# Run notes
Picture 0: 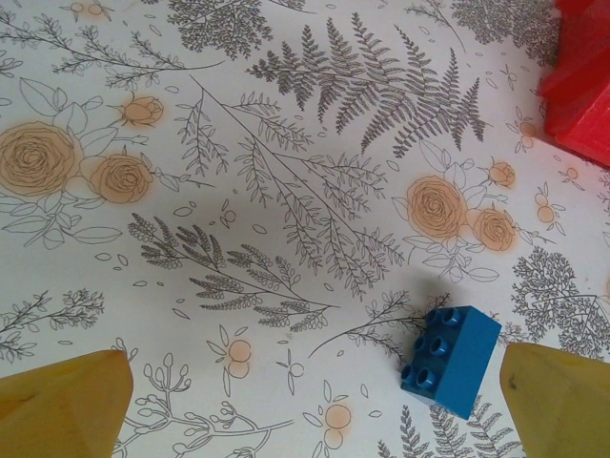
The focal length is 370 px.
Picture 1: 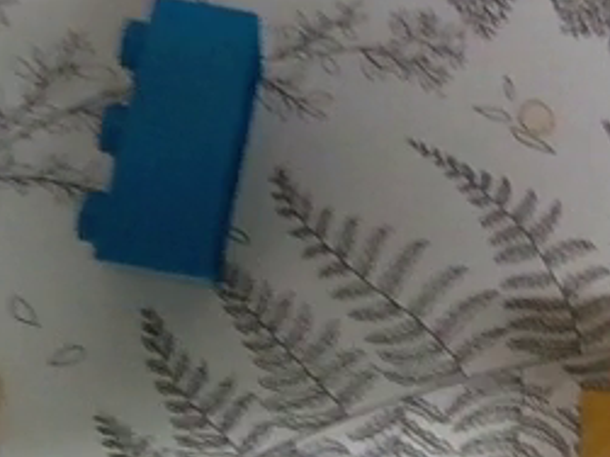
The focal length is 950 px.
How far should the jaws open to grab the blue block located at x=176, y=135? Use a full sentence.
A gripper closing on the blue block located at x=176, y=135 needs an opening of about 1.0 inches.
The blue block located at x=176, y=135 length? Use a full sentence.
From one end to the other, the blue block located at x=176, y=135 is roughly 1.9 inches.
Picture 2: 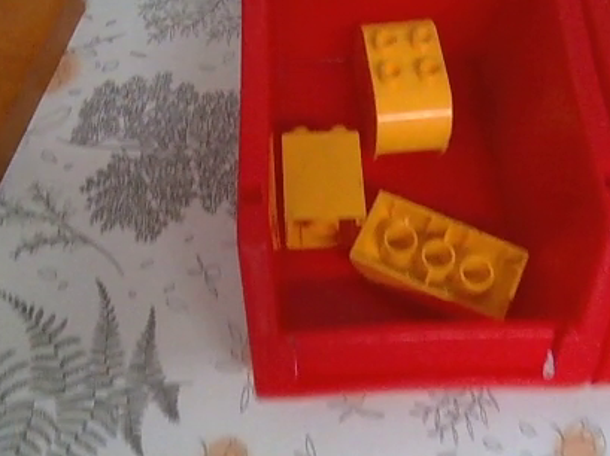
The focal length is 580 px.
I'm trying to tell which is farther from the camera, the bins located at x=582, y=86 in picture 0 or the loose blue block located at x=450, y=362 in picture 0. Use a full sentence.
Of the bins located at x=582, y=86 in picture 0 and the loose blue block located at x=450, y=362 in picture 0, the one farther from the camera is the bins.
